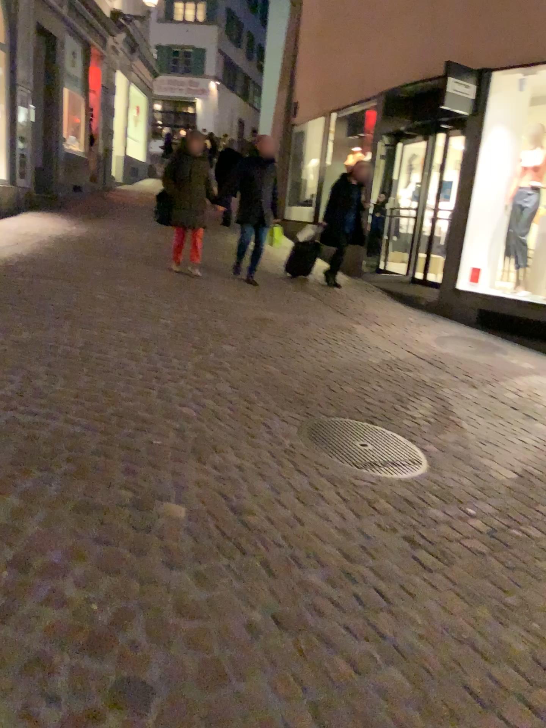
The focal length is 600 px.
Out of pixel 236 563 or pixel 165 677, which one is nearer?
pixel 165 677

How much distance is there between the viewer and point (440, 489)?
9.63 ft

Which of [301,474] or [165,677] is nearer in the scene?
[165,677]

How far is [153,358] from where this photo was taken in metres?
3.88

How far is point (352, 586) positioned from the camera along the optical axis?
2.05 metres

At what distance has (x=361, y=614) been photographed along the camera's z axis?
1914mm

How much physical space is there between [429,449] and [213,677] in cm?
215

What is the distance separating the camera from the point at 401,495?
9.12ft

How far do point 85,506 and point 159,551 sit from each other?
35cm

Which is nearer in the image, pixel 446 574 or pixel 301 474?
pixel 446 574

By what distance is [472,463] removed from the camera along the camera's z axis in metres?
3.35

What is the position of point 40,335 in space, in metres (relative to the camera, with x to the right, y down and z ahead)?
(-1.49, -0.13, 3.86)

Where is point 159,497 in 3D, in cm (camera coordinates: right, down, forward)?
(-43, 54, 230)

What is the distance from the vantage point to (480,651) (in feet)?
6.15

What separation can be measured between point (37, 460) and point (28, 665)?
3.42 ft

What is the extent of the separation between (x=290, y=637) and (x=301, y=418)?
1757 millimetres

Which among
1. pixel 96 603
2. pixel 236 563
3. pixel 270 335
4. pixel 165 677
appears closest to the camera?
pixel 165 677

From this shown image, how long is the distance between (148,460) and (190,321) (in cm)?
246

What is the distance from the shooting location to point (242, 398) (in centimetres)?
353

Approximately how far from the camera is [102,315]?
457 cm

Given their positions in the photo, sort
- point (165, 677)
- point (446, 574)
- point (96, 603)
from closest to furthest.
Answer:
point (165, 677) < point (96, 603) < point (446, 574)

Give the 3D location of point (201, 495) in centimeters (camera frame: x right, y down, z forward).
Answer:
(-28, 55, 239)

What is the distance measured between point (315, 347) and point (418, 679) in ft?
11.2
